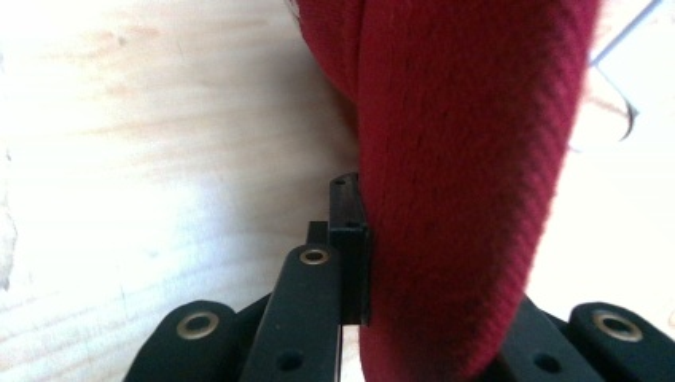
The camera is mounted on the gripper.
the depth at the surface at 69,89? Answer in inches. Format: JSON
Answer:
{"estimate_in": 7.3}
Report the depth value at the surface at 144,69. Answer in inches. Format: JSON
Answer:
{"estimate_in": 8.0}
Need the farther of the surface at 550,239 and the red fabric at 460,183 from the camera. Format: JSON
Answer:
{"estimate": "surface at 550,239"}
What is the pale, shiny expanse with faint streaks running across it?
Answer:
It appears to be a light surface with a wood-like grain, such as a tabletop.
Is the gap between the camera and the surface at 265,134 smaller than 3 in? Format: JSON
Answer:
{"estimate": false}
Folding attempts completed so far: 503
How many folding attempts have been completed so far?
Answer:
503 folding attempts.
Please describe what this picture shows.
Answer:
The picture shows a black gripper close to a piece of red textured fabric, above a pale surface with a wood-like grain.
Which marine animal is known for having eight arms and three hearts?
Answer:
The octopus has eight arms and three hearts.
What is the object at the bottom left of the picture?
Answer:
It is part of a black mechanical gripper.
